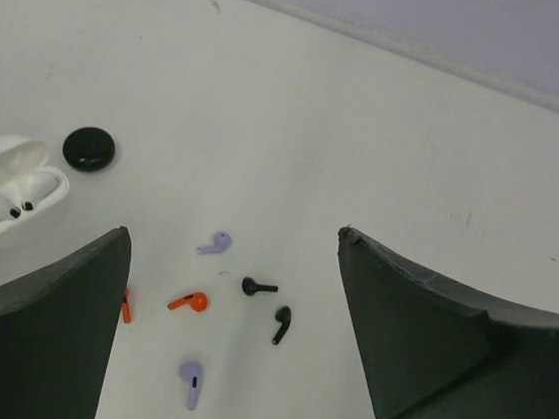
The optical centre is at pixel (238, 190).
[request] Quick one: the lilac earbud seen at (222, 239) relative to the gripper fingertips, in metres, axes x right, y down, z forward?
[reply] (-0.013, 0.027, 0.209)
[request] What is the position of the black disc in metres, measured from the camera along the axes x right, y down, z forward?
[reply] (-0.143, -0.043, 0.379)
